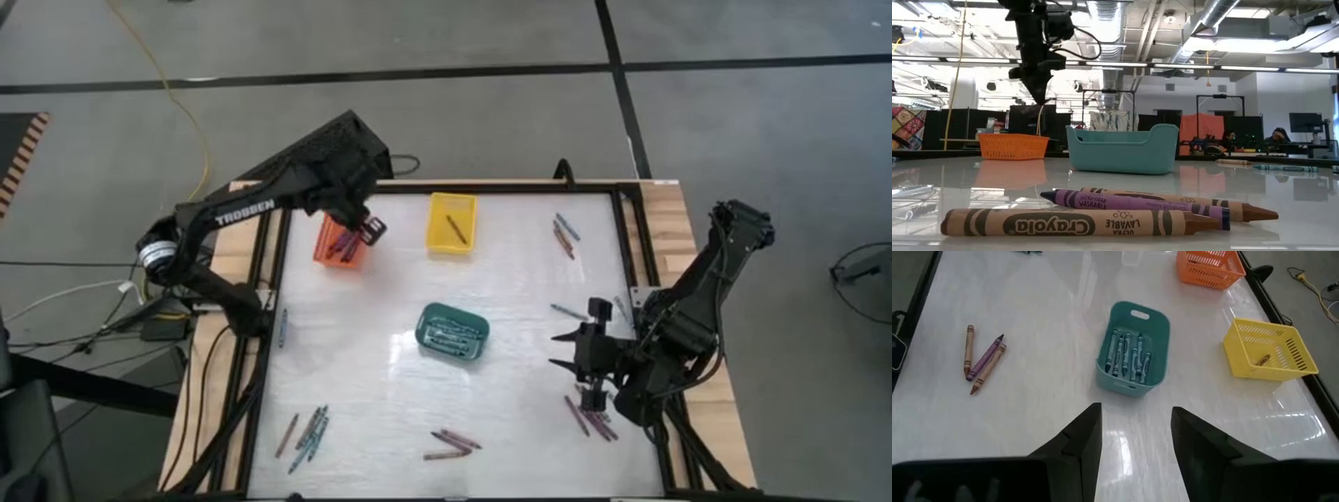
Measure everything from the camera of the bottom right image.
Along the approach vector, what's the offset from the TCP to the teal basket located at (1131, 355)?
About 0.297 m.
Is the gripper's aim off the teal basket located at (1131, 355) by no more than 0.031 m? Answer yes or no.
No.
